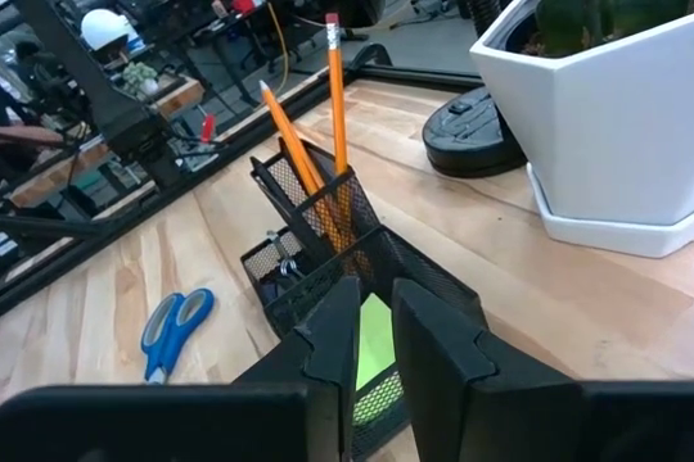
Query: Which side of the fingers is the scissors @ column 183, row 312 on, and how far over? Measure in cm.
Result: left by 16.8 cm
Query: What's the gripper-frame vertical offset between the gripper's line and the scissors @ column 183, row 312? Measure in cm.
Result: down by 16.6 cm
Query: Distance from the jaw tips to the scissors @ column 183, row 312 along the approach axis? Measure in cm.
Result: 25.9 cm
